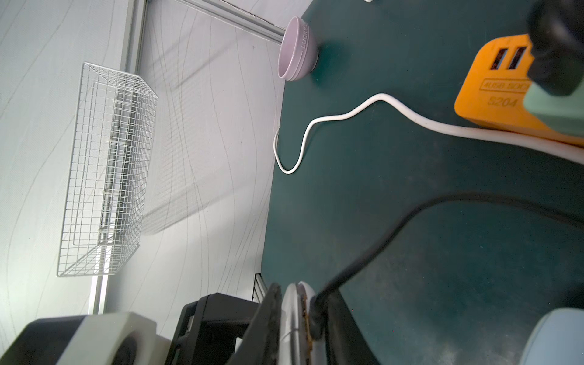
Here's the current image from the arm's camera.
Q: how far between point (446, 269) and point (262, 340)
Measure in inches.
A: 7.0 inches
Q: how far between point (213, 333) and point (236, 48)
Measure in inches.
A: 26.4 inches
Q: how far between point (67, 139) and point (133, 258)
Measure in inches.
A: 12.0 inches
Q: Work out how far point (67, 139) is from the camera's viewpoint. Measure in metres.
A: 0.470 metres
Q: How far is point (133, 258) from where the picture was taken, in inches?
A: 21.5 inches
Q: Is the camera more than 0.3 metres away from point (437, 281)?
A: No
